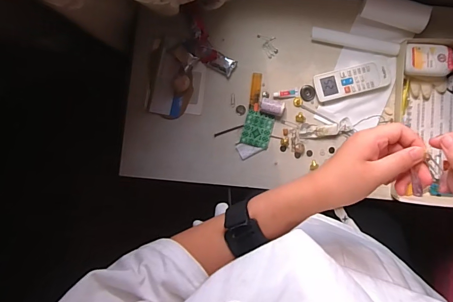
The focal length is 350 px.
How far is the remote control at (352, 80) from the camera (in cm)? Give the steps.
Opposite edges: (314, 90), (390, 72)
Physical size parallel to the image plane ≈ 15.6 cm
Apparent size = √((390 - 314)² + (90 - 72)²) = 78 px
Depth = focal length × physical size / apparent size = 350 × 15.6 / 78 = 70.0 cm
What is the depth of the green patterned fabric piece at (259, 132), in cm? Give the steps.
Opposite edges: (261, 112), (251, 147)
Physical size parallel to the image plane ≈ 7.2 cm
Apparent size = √((261 - 251)² + (147 - 112)²) = 36 px
Depth = focal length × physical size / apparent size = 350 × 7.2 / 36 = 70.0 cm
